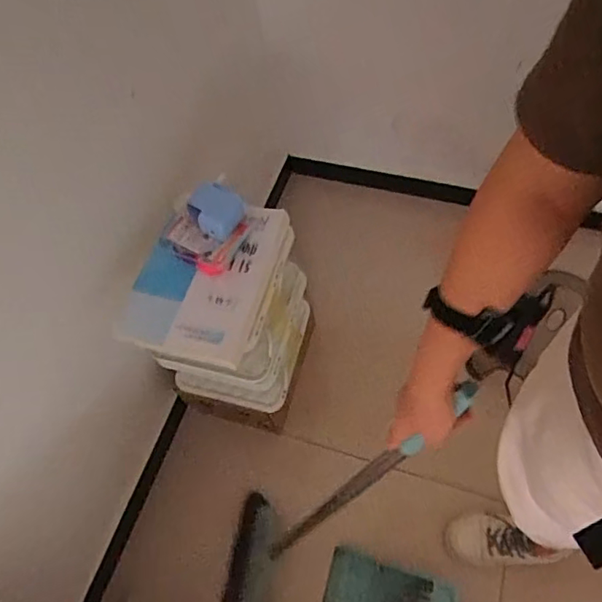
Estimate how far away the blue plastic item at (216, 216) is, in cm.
88.5
